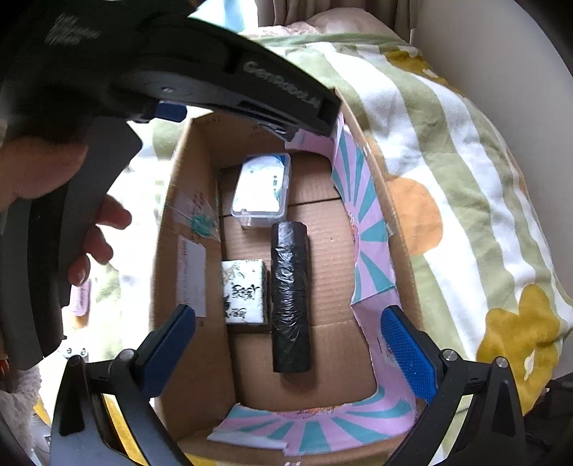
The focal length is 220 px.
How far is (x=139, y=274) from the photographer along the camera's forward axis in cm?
25.2

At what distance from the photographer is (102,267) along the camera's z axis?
0.849 feet

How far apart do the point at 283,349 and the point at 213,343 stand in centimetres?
6.2

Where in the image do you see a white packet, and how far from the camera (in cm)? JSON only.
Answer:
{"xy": [245, 296], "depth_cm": 20.1}

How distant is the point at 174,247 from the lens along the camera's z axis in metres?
0.16

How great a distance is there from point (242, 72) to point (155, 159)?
341 mm

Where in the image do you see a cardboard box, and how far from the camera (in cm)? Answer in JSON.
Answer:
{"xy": [362, 358], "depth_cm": 18.1}

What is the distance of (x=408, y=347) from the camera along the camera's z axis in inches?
3.07

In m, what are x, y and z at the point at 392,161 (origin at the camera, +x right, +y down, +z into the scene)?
(0.148, -0.116, 0.265)

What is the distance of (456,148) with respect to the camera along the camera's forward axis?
0.810 feet

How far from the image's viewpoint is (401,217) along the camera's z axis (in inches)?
9.63

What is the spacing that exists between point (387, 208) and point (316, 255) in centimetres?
10.8

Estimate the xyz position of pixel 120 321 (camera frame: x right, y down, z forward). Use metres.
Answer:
(-0.235, 0.108, 0.231)

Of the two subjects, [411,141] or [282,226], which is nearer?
[282,226]

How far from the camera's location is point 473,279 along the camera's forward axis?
0.19 meters

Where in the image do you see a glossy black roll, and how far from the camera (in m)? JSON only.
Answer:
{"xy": [290, 298], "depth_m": 0.197}

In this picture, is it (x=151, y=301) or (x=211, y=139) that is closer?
(x=151, y=301)

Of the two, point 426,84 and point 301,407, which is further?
point 426,84

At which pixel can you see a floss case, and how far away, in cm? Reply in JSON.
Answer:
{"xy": [260, 190], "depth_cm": 23.1}

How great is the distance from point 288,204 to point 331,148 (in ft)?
0.29

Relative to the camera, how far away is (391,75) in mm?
252
